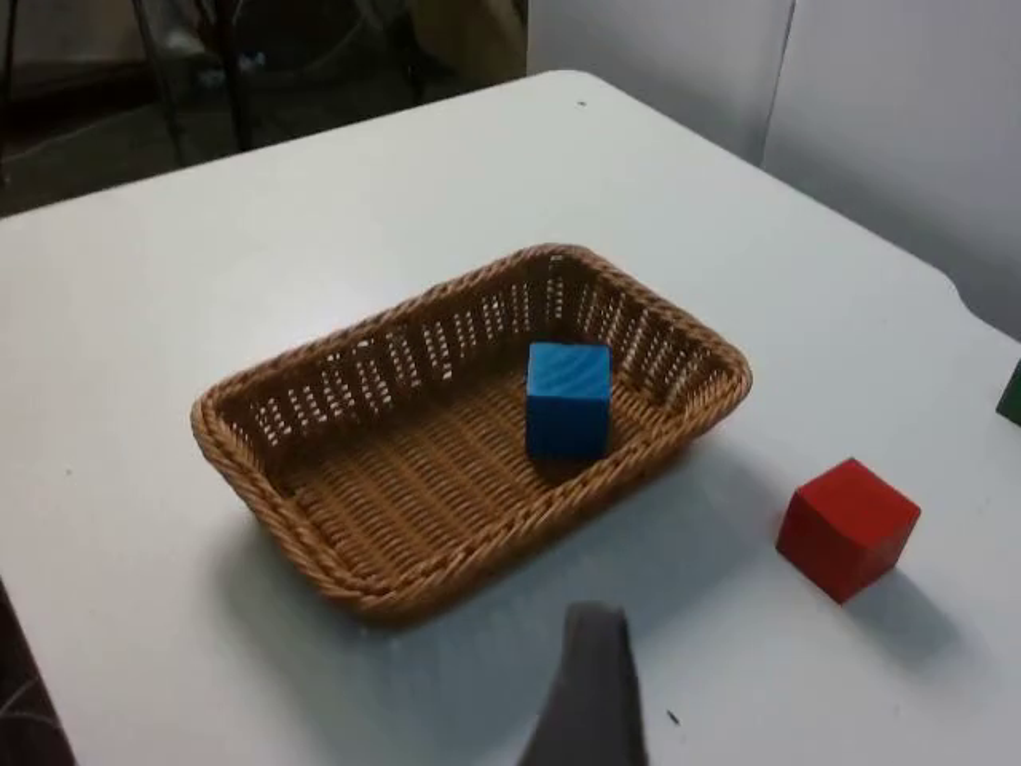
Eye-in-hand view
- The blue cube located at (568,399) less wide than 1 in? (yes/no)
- No.
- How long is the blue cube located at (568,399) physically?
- 2.9 in.
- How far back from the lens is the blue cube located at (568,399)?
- 22.5 in.
